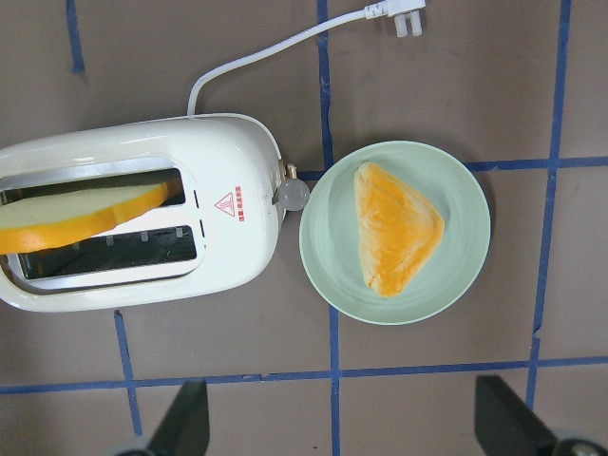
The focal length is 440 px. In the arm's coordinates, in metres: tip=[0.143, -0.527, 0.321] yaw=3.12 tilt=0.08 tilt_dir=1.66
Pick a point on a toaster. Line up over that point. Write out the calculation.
Toaster: at (207, 241)
Spot straight below the gripper: (315, 227)
Offset right in the picture ≈ -0.081 m
Offset up in the picture ≈ 0.019 m (measured in the arm's xy plane; from this camera angle, the point appears below the landing spot)
Picture right, in the arm's axes = (cos(yaw), sin(yaw)) = (cos(3.12), sin(3.12)) = (-1.000, 0.022)
Picture up, in the arm's axes = (-sin(yaw), cos(yaw)) = (-0.022, -1.000)
Move = offset right × picture right + offset up × picture up = -0.081 × (-1.000, 0.022) + 0.019 × (-0.022, -1.000) = (0.081, -0.021) m
New position = tip + move = (0.143, -0.527) + (0.081, -0.021) = (0.224, -0.548) m
Distance to move = √(0.081² + (-0.021)²) = 0.084 m
Lined up already (within 0.02 m)? 0.084 ≥ 0.02, so no
